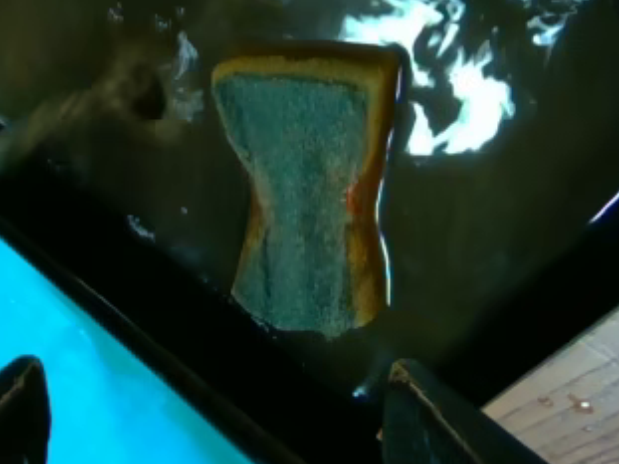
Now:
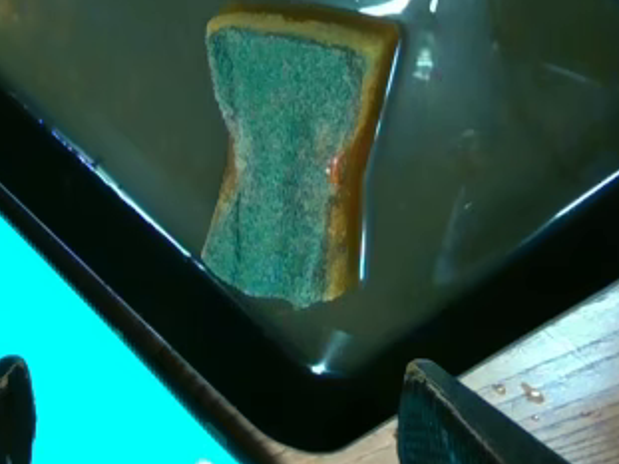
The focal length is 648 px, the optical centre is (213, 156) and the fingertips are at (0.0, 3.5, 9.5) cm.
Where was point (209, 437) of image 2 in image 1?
out of view
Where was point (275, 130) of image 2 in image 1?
[288, 168]
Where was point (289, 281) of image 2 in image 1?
[318, 312]
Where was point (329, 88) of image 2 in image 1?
[336, 123]
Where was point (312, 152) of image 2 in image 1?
[326, 185]
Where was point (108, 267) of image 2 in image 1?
[147, 317]
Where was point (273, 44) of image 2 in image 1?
[277, 86]
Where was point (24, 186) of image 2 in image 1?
[63, 247]
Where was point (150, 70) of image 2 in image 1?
[166, 121]
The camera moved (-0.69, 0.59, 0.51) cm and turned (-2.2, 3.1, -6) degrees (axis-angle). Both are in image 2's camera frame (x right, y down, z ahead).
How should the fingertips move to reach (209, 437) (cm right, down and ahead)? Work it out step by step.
Match in image 1: out of view, so can't triangulate
Estimated depth: about 29.4 cm
Right of the camera = (x - centre x) * depth / focal length = (209 - 213) * 29.4 / 648 = -0.2 cm
Down from the camera = (y - centre y) * depth / focal length = (437 - 156) * 29.4 / 648 = 12.7 cm
From the fingertips = (right, down, depth) - fingertips = (-0.2, 12.7, 29.4) - (0.0, 3.5, 9.5) = (-0.2, 9.2, 19.9) cm
Between the fingers? no
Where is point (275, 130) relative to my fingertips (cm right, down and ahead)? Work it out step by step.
Match in image 1: (288, 168)
Lens distortion: small
Without the rotation = (288, 168) rotated by (2.2, -3.1, 6) degrees = (252, 149)
Shift in x = 252 - 275 = -23 px
Pixels from centre = 252 - 213 = 39 px
Depth = (focal length * move right - pixels from centre * move ahead) / shift = (648 * (-0.69) - 39 * 0.51) / (-23) = (-447.12 - 19.89) / (-23) = -467.01 / (-23) = 20.3 cm
Right of the camera = (x - centre x) * depth / focal length = (275 - 213) * 20.3 / 648 = 1.9 cm
Down from the camera = (y - centre y) * depth / focal length = (130 - 156) * 20.3 / 648 = -0.8 cm
From the fingertips = (right, down, depth) - fingertips = (1.9, -0.8, 20.3) - (0.0, 3.5, 9.5) = (1.9, -4.3, 10.8) cm
Between the fingers? no
